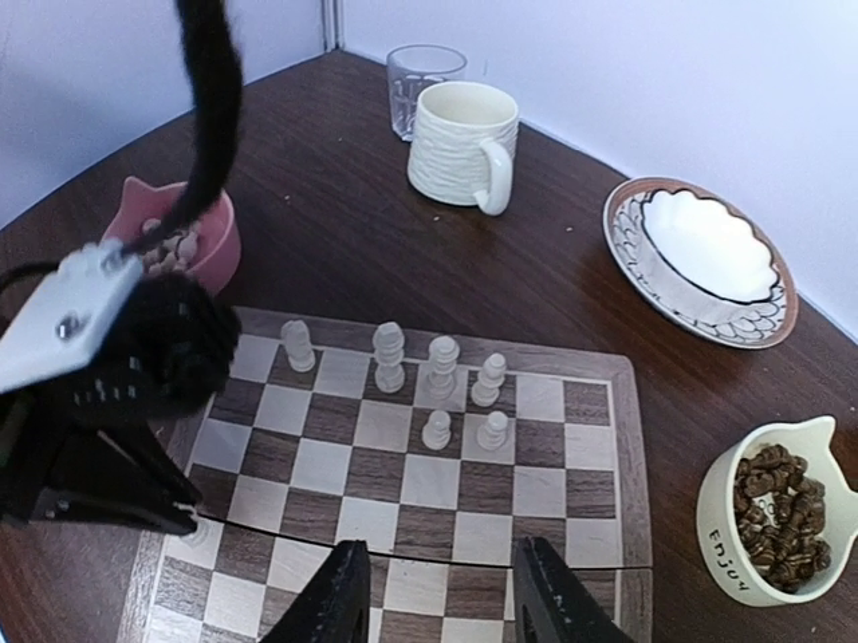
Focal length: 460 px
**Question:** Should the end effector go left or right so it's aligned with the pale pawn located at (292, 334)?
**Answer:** left

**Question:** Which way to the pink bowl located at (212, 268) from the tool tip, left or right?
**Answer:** left

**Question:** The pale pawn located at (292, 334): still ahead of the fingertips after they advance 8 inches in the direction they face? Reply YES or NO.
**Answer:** NO

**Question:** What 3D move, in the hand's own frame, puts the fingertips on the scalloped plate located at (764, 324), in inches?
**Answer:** right by 11.2 / down by 1.9 / forward by 9.3

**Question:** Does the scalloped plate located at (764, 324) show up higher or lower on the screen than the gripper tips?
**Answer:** higher

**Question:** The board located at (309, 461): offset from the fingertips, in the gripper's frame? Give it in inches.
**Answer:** left by 2.9 / down by 3.2 / forward by 4.9

